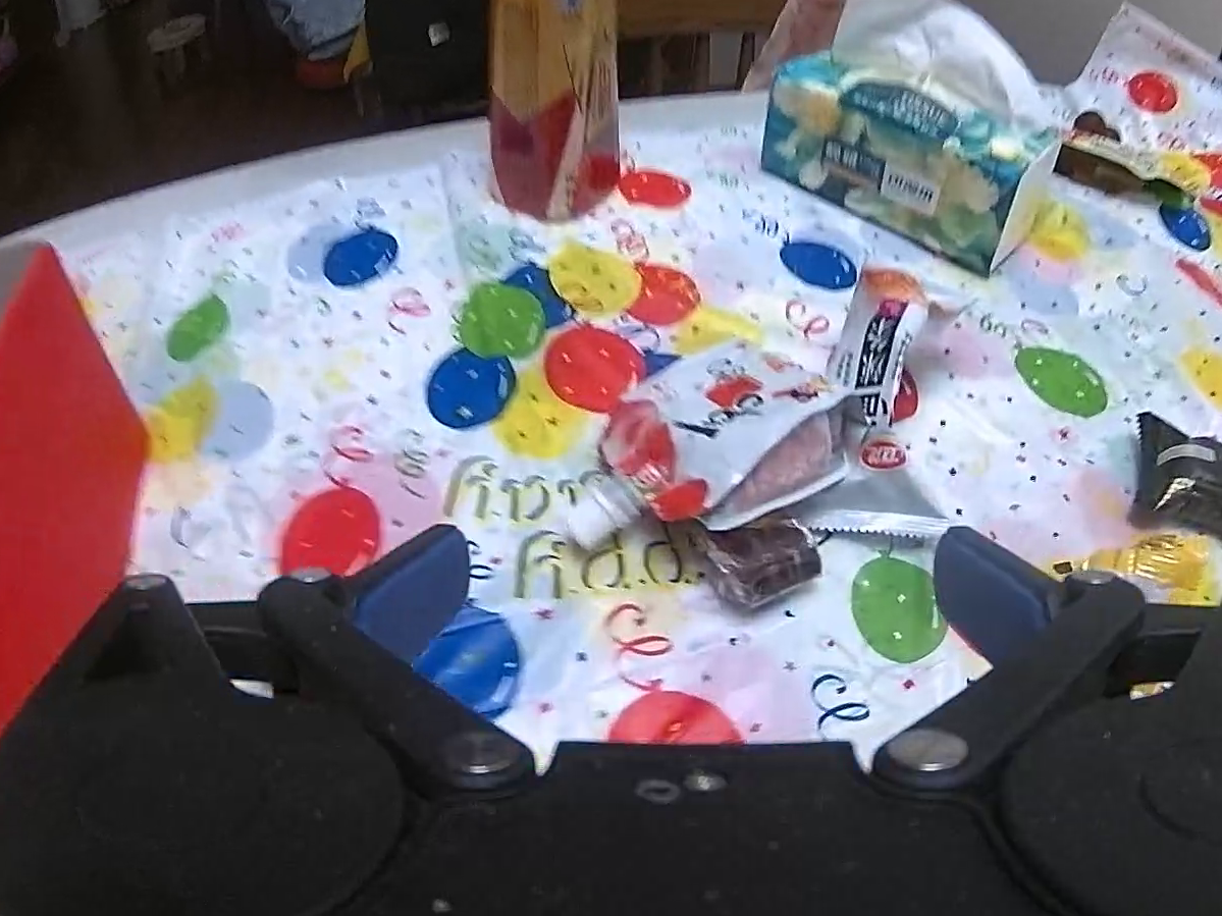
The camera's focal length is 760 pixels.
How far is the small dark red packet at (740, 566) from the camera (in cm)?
25.6
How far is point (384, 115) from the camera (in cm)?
194.2
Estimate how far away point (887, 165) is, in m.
0.409
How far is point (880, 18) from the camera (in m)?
0.404
